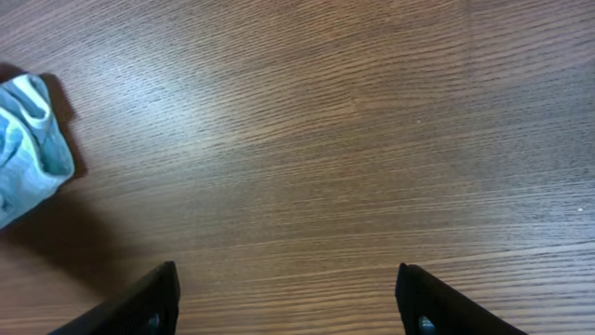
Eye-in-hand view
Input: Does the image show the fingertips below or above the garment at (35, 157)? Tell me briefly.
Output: The fingertips appear below the garment at (35, 157) in the image.
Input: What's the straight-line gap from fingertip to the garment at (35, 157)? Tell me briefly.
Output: roughly 27.5 centimeters
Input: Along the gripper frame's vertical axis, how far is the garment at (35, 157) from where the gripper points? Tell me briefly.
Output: It's 2.7 centimeters down in the gripper's frame.
